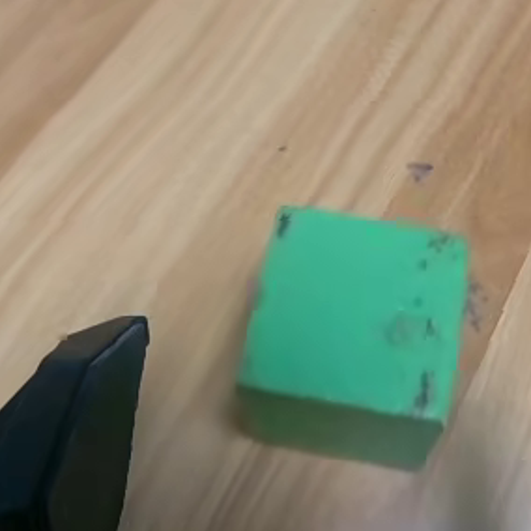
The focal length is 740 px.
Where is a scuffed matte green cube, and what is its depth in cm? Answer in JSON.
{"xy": [354, 328], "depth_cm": 13.9}
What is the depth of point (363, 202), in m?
0.199
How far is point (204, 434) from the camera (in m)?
0.173
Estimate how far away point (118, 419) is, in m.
0.102
